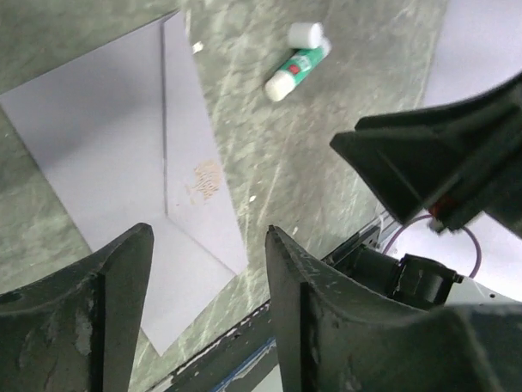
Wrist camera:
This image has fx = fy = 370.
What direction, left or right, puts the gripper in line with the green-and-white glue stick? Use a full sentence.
The side of the gripper that the green-and-white glue stick is on is the right.

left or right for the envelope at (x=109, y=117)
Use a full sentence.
With respect to the fingers, the envelope at (x=109, y=117) is located on the left.

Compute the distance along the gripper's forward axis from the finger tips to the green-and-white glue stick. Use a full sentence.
The forward offset of the green-and-white glue stick from the gripper's fingertips along the gripper's axis is 18.0 cm.

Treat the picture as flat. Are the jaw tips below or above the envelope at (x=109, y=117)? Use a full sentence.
The jaw tips appear below the envelope at (x=109, y=117) in the picture.

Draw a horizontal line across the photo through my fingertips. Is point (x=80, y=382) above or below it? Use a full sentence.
In the photo, point (x=80, y=382) is below the fingertips.

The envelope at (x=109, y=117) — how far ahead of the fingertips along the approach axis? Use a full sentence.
Depth-wise, along the approach, the envelope at (x=109, y=117) lies in front of the fingers by 7.2 cm.

